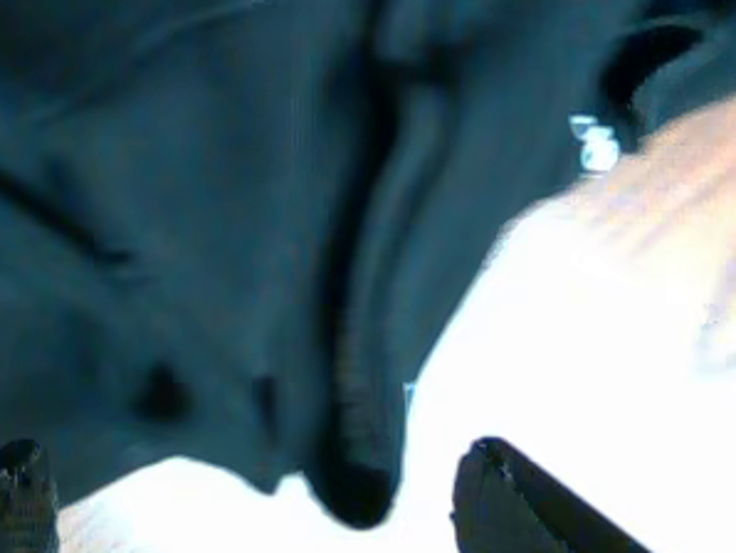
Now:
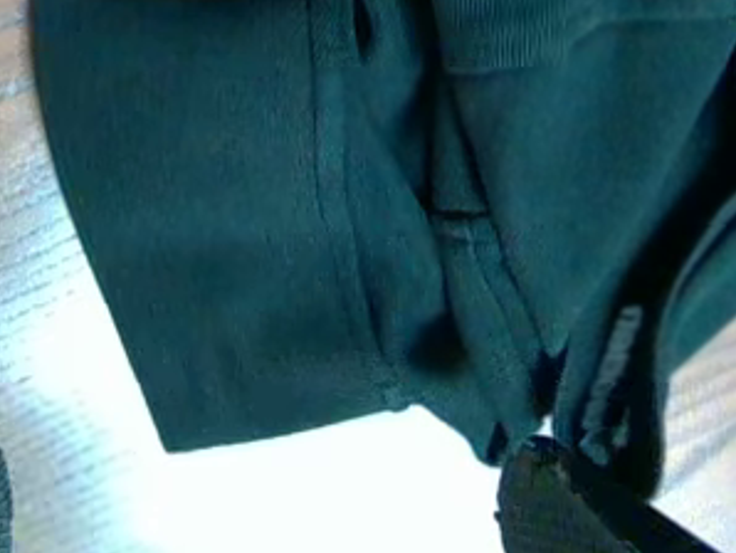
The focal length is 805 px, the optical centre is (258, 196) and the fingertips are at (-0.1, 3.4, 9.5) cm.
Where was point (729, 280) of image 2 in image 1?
[438, 254]
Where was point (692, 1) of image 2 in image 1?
out of view
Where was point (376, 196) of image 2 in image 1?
[34, 255]
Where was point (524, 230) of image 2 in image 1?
[168, 262]
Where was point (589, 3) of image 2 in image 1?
[139, 16]
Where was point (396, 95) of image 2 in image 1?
[13, 148]
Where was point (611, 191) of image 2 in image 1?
[248, 200]
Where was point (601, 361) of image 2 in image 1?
[337, 368]
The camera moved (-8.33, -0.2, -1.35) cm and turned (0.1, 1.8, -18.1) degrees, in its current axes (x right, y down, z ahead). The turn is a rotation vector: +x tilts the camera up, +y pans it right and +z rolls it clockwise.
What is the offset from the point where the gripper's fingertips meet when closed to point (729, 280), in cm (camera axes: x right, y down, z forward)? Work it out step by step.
Same point in image 1: (438, 254)
Lens distortion: small
Without the rotation = (438, 254) rotated by (-0.1, -1.8, 18.1) degrees = (385, 304)
Disparity in x = 385 - 729 = -344 px
Pixels from centre = 385 - 258 = 127 px
Depth = (focal length * move right - pixels from centre * move ahead) / disparity = (805 * (-8.33) - 127 * (-1.35)) / (-344) = (-6705.65 - (-171.45)) / (-344) = -6534.2 / (-344) = 19.0 cm
Right of the camera = (x - centre x) * depth / focal length = (729 - 258) * 19.0 / 805 = 11.1 cm
Down from the camera = (y - centre y) * depth / focal length = (280 - 196) * 19.0 / 805 = 2.0 cm
From the fingertips = (right, down, depth) - fingertips = (11.1, 2.0, 19.0) - (-0.1, 3.4, 9.5) = (11.2, -1.4, 9.5) cm
Is that point where the fingertips would close? no
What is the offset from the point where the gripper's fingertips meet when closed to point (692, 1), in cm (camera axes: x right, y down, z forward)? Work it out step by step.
Same point in image 1: out of view, so can't triangulate
Depth by eye: about 15.8 cm
Right of the camera = (x - centre x) * depth / focal length = (692 - 258) * 15.8 / 805 = 8.5 cm
Down from the camera = (y - centre y) * depth / focal length = (1 - 196) * 15.8 / 805 = -3.8 cm
From the fingertips = (right, down, depth) - fingertips = (8.5, -3.8, 15.8) - (-0.1, 3.4, 9.5) = (8.6, -7.2, 6.3) cm
Is that point where the fingertips would close? no
